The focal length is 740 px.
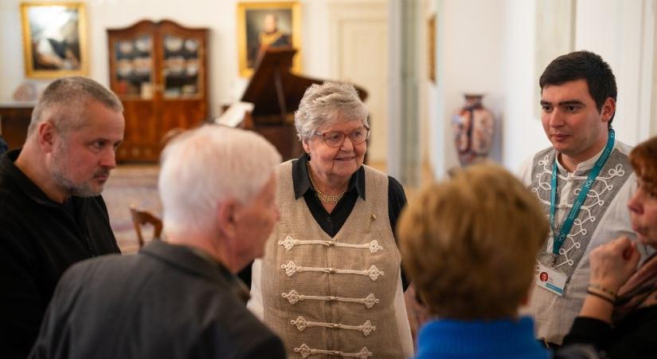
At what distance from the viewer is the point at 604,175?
2.34 m

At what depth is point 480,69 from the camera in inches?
344

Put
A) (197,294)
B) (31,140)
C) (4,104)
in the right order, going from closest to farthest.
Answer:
(197,294) → (31,140) → (4,104)

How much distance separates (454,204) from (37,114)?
1.41 meters

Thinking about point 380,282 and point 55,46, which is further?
point 55,46

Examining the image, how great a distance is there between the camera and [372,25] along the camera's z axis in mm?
13945

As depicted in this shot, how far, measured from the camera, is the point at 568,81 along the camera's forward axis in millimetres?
2418

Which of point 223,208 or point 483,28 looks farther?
point 483,28

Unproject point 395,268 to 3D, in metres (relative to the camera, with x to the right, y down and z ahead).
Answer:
(0.23, 0.30, 2.52)

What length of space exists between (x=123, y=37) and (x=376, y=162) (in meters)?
5.35

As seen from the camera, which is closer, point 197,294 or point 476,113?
point 197,294

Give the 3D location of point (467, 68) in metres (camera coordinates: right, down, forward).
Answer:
(1.64, -1.31, 8.73)

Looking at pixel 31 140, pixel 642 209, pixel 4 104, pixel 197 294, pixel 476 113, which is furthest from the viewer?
pixel 4 104

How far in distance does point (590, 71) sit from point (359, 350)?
3.90 feet

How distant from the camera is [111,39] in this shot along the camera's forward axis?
1400 centimetres

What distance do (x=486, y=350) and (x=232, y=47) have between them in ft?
43.7

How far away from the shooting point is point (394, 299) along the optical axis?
2.58m

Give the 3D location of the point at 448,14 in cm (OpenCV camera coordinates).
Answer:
(141, -193, 866)

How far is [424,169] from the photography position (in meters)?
13.3

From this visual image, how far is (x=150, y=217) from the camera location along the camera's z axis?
508 cm

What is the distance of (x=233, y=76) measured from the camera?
14250 millimetres

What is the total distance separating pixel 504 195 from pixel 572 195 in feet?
3.68

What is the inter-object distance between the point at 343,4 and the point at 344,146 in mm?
11729
